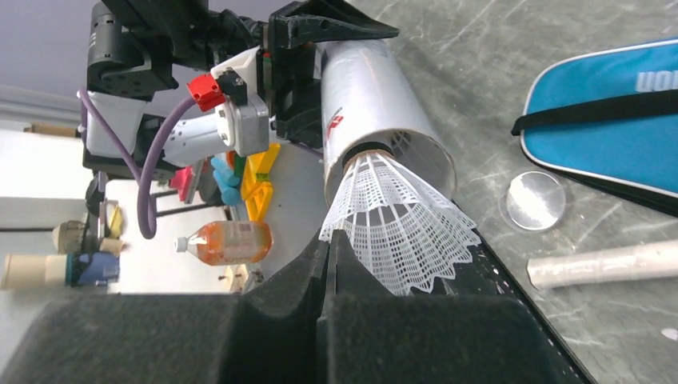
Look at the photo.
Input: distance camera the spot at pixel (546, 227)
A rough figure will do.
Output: 337 mm
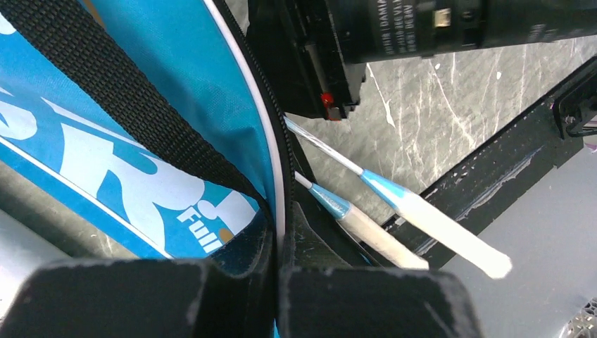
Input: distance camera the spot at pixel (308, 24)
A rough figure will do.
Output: 135 mm
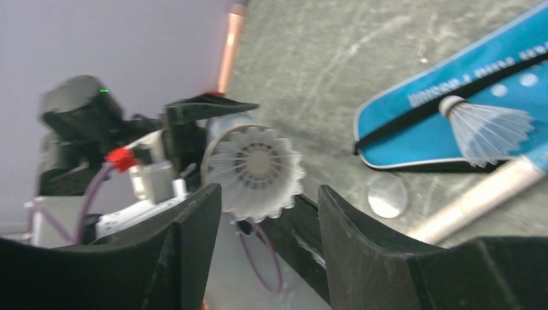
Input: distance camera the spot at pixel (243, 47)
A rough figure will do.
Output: 723 mm
